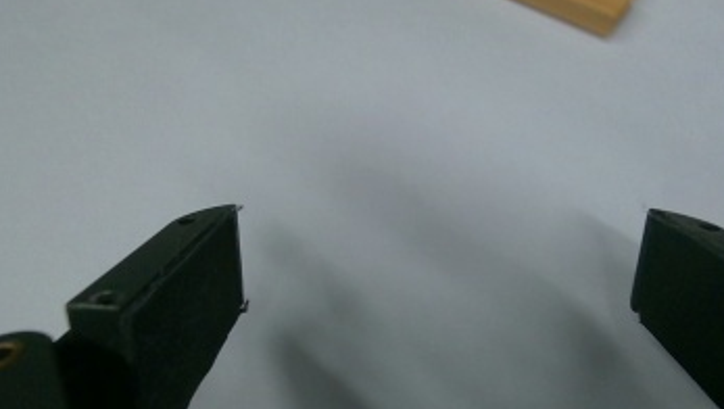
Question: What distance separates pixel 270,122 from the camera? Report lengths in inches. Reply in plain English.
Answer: About 5.9 inches from the camera.

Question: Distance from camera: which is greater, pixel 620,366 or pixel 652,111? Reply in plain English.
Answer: Farther: pixel 652,111

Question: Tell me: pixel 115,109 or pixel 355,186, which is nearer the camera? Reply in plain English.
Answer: Pixel 355,186 is closer to the camera.

